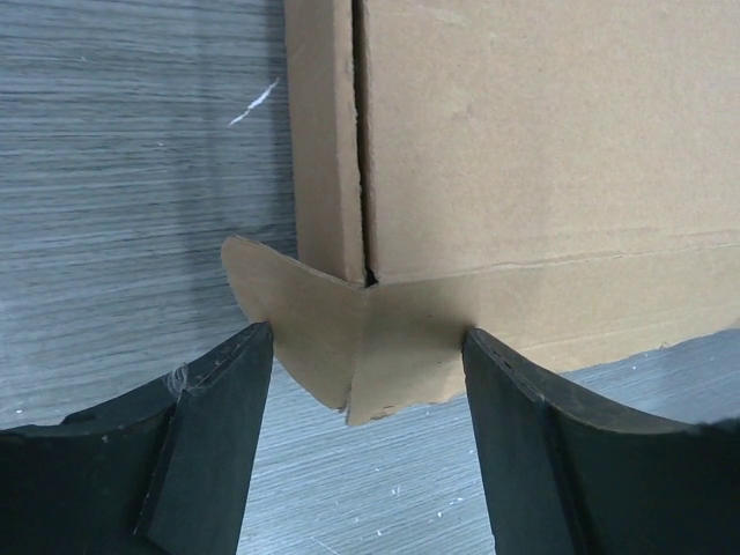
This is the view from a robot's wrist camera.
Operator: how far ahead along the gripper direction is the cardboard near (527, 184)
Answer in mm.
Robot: Approx. 28 millimetres.
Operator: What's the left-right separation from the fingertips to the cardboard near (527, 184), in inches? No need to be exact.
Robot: Right by 2 inches.
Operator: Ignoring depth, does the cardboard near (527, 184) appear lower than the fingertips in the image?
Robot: No.
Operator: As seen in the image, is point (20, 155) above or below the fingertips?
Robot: Above.
